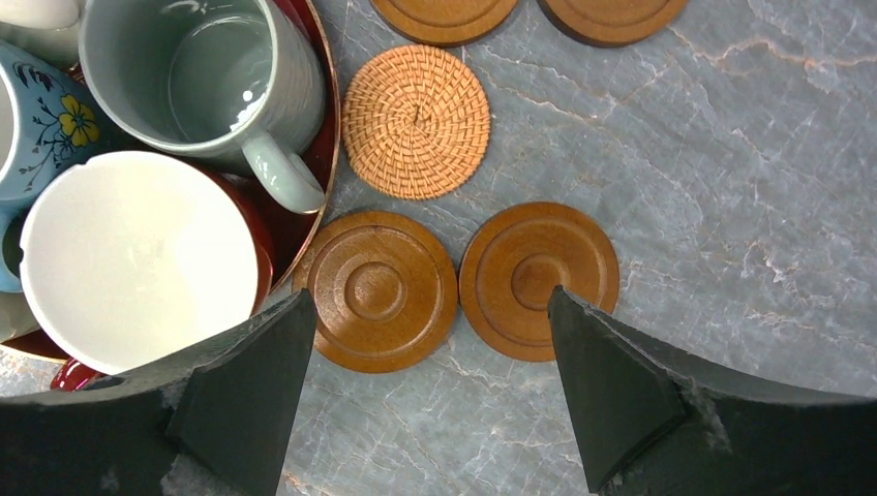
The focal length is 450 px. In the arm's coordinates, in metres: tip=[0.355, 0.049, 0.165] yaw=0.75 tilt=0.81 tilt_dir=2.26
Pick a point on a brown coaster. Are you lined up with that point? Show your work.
Brown coaster: pixel (540, 247)
Going straight down, the gripper lands at: (418, 257)
Error right in the picture ≈ 0.082 m
Error up in the picture ≈ 0.006 m
Picture right, in the arm's axes = (cos(yaw), sin(yaw)) = (cos(0.75), sin(0.75)) = (0.732, 0.682)
Picture up, in the arm's axes = (-sin(yaw), cos(yaw)) = (-0.682, 0.732)
Move = error right × picture right + error up × picture up = 0.082 × (0.732, 0.682) + 0.006 × (-0.682, 0.732) = (0.056, 0.060) m
New position = tip + move = (0.355, 0.049) + (0.056, 0.060) = (0.411, 0.109) m
Distance to move = √(0.056² + 0.060²) = 0.082 m
Lined up (within 0.02 m)? 0.082 ≥ 0.02, so no
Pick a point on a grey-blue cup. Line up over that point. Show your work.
Grey-blue cup: pixel (202, 72)
Going straight down, the gripper lands at: (418, 257)
Error right in the picture ≈ -0.138 m
Error up in the picture ≈ 0.118 m
Picture right, in the arm's axes = (cos(yaw), sin(yaw)) = (cos(0.75), sin(0.75)) = (0.732, 0.682)
Picture up, in the arm's axes = (-sin(yaw), cos(yaw)) = (-0.682, 0.732)
Move = error right × picture right + error up × picture up = -0.138 × (0.732, 0.682) + 0.118 × (-0.682, 0.732) = (-0.181, -0.008) m
New position = tip + move = (0.355, 0.049) + (-0.181, -0.008) = (0.174, 0.041) m
Distance to move = √((-0.181)² + (-0.008)²) = 0.181 m
Lined up to begin with (within 0.02 m)? 0.181 ≥ 0.02, so no
